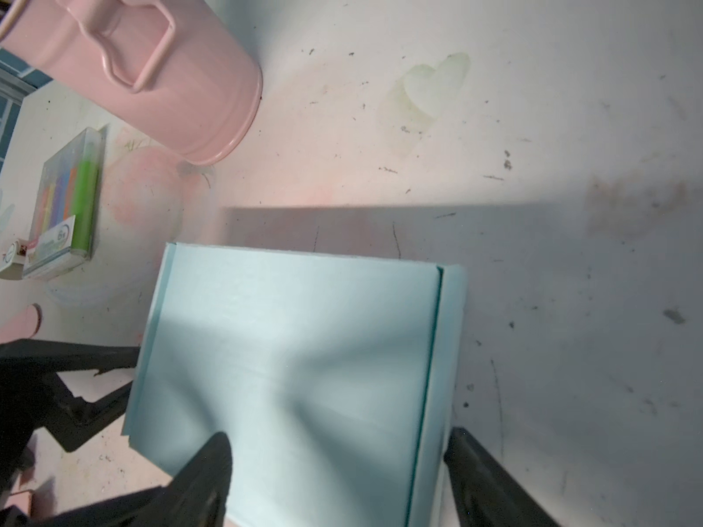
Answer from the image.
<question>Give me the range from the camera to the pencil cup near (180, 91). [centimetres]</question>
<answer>Maybe 17.9 cm.</answer>
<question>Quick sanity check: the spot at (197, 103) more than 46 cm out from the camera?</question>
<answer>No.</answer>
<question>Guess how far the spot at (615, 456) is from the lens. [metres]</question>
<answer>Roughly 0.103 m.</answer>
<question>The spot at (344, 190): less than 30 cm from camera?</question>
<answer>Yes.</answer>
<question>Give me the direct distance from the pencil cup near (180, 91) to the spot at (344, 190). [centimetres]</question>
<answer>I'd say 11.6 cm.</answer>
